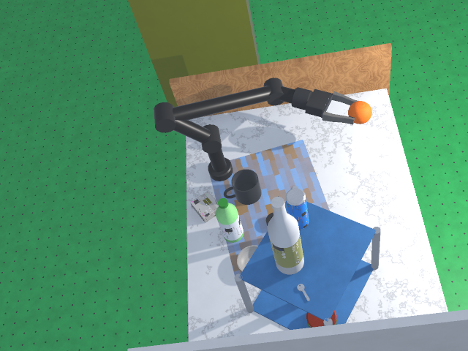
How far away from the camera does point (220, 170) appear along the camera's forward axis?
2049 mm

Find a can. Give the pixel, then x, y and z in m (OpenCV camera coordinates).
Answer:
[297,206], at (0.166, 0.080, 1.565)

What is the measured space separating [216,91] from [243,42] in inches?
29.56

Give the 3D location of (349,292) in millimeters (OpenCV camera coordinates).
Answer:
(337, 341, 1768)

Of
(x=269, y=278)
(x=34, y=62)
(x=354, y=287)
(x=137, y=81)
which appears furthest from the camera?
(x=34, y=62)

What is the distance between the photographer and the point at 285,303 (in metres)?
1.781

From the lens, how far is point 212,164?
80.02 inches

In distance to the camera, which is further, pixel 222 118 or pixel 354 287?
pixel 222 118

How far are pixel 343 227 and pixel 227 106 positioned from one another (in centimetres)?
55.0

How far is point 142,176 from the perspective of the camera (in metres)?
3.120

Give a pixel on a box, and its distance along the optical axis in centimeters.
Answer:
[205, 206], 199.3 centimeters

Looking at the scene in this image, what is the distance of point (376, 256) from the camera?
68.06 inches

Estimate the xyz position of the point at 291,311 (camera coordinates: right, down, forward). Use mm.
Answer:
(168, 398, 1764)

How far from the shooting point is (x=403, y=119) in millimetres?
3047

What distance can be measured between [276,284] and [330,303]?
0.147 metres

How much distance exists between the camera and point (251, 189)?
194.0 cm

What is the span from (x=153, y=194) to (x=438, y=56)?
168.6 cm

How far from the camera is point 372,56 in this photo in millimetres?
2055

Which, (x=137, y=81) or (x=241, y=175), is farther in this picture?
(x=137, y=81)
